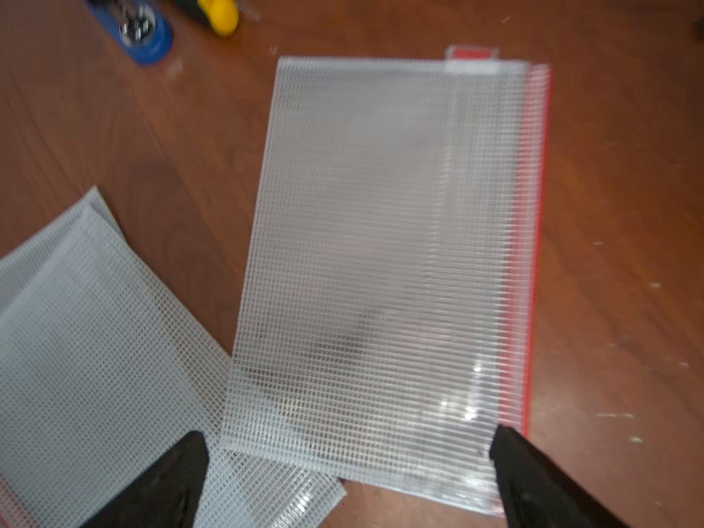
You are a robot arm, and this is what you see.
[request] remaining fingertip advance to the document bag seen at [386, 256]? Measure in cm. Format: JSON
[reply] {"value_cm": 10}
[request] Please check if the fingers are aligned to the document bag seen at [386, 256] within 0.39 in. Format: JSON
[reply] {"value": false}
